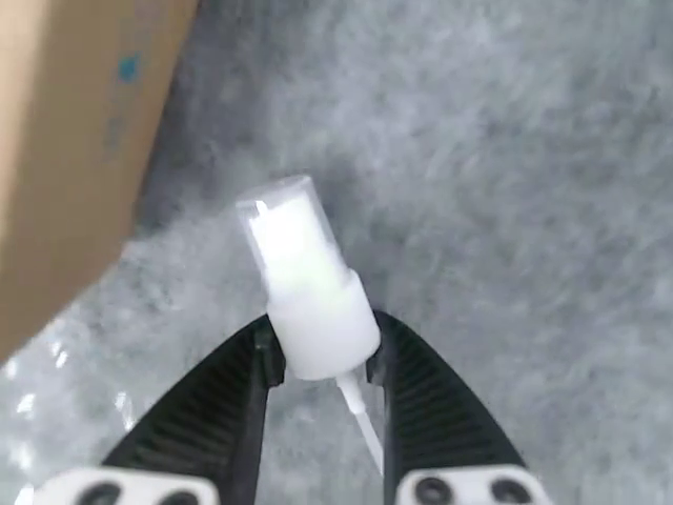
1. how much further back is the surface at (313, 112) compared to the surface at (163, 466)
Answer in metres.
roughly 0.026 m
2. In this picture, how far from the camera is the surface at (167, 265) in metres?
roughly 0.119 m
3. need distance the surface at (630, 291) to the surface at (410, 53)
Answer in metres.
roughly 0.082 m
4. Is the surface at (526, 203) out past 0.06 m from the camera?
yes
